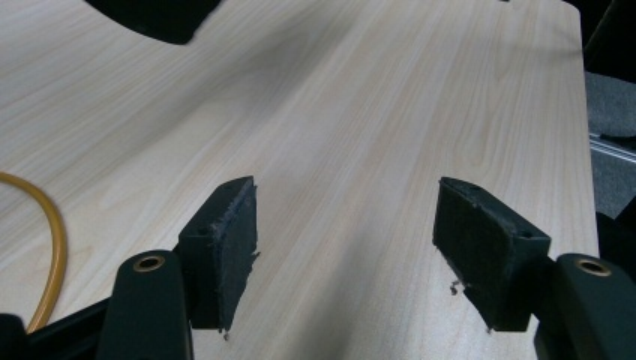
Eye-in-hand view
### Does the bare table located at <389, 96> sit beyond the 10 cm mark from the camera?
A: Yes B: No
A

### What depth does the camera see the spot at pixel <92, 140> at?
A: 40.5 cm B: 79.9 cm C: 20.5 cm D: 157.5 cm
C

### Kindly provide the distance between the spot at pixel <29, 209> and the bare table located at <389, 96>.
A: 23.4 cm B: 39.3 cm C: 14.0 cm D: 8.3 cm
A

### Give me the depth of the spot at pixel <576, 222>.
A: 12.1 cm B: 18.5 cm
B

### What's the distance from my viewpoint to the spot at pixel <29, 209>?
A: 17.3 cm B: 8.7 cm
A

